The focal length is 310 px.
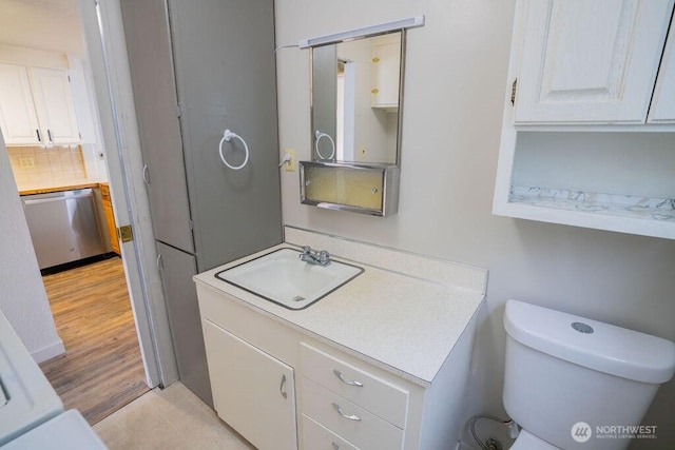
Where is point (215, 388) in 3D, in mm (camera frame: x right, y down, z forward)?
(-612, 821, 1555)

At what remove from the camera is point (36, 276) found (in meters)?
2.00

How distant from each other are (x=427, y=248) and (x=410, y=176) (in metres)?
0.32

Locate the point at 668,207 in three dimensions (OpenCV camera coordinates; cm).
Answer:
(96, -5, 90)

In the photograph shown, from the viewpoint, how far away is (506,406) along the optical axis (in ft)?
3.65

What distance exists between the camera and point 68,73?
350 centimetres

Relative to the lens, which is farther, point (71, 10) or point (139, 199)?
point (71, 10)

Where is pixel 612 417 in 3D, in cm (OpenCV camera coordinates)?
(82, 57, 92)

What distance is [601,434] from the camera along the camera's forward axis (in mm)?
941

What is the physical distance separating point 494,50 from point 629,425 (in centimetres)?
124

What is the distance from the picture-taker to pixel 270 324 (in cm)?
117

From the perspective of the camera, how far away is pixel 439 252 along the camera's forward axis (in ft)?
4.35

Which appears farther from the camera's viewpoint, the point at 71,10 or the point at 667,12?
the point at 71,10

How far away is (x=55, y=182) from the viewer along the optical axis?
11.8 ft

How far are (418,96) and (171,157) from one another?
1108 mm

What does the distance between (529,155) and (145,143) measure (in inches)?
66.8

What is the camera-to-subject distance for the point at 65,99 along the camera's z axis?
350 cm

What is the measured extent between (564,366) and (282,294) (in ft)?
3.73

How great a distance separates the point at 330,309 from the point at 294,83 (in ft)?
3.75

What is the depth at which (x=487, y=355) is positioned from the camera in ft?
4.22

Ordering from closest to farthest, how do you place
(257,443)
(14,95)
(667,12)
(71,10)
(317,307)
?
(667,12)
(317,307)
(257,443)
(71,10)
(14,95)

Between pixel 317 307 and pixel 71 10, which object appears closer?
pixel 317 307

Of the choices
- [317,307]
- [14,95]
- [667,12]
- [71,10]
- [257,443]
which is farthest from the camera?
[14,95]
